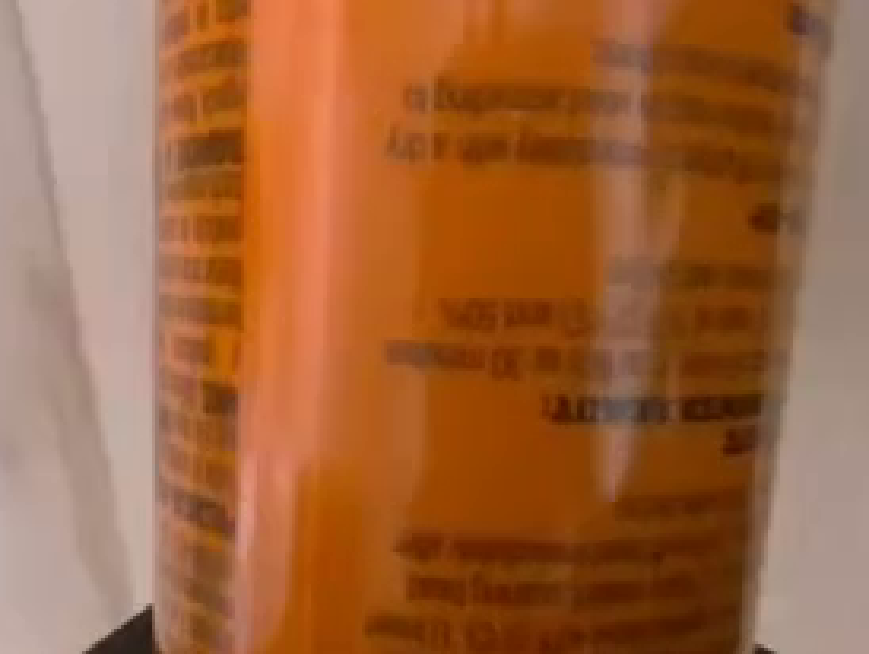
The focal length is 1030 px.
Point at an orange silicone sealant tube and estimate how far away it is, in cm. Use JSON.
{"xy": [490, 77], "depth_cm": 5.5}
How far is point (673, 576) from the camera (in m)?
0.063
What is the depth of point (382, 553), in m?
0.060
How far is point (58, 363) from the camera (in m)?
0.150
